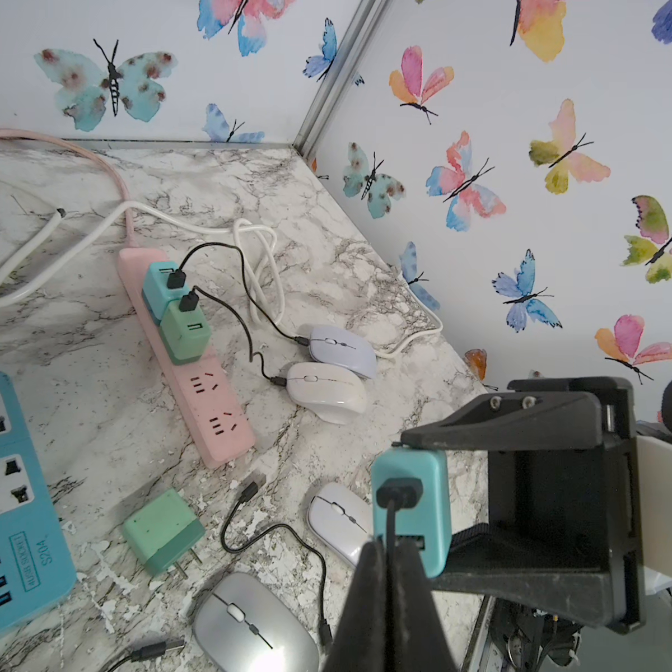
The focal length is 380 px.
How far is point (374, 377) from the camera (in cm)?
55.9
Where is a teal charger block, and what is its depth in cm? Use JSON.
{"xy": [422, 523], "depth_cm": 13.3}
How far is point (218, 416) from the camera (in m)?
0.357
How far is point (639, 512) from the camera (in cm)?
15.6
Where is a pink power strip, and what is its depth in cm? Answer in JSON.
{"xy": [205, 397], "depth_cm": 35.8}
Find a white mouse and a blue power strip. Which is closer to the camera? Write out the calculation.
White mouse: pixel (325, 388), depth ≈ 45.6 cm
Blue power strip: pixel (12, 563), depth ≈ 23.1 cm
Compare the depths: 23.1 < 45.6
Answer: blue power strip
